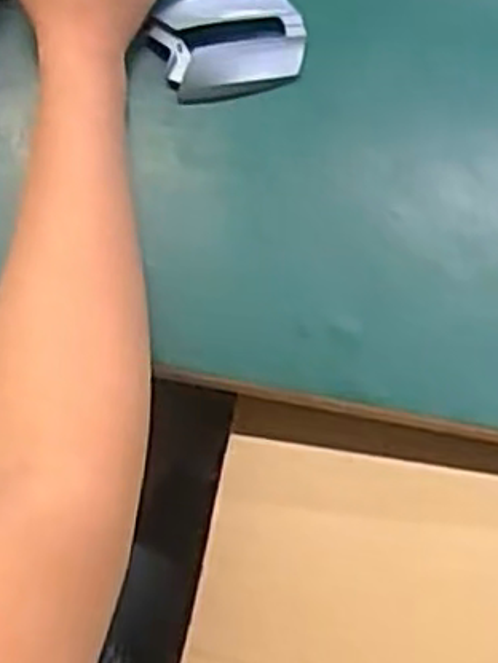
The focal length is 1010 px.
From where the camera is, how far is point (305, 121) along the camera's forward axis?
527 mm

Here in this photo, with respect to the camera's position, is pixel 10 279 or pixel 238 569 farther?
pixel 238 569

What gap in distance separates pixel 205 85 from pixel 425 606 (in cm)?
27.7

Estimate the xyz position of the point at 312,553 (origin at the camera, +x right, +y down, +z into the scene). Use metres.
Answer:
(0.029, 0.105, 0.511)

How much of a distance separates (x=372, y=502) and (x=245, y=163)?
0.181m

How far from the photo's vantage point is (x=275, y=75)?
0.527m

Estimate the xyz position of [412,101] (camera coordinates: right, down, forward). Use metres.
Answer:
(0.088, -0.124, 0.537)

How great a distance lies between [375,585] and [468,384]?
0.344 feet

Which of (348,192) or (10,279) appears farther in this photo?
(348,192)

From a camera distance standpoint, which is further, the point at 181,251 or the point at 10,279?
the point at 181,251

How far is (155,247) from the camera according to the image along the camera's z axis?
50.5 cm

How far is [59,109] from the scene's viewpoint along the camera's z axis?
0.458 metres

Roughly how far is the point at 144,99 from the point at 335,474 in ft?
0.708

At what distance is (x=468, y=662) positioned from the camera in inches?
19.60

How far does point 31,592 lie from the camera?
330 mm

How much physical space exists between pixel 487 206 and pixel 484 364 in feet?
0.273

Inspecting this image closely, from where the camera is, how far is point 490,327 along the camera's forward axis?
0.517 metres

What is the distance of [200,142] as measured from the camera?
0.519m

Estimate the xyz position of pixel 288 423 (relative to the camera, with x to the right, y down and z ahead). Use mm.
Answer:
(19, 44, 516)

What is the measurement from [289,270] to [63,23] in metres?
0.166

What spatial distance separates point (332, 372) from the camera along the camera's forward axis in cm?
50.1
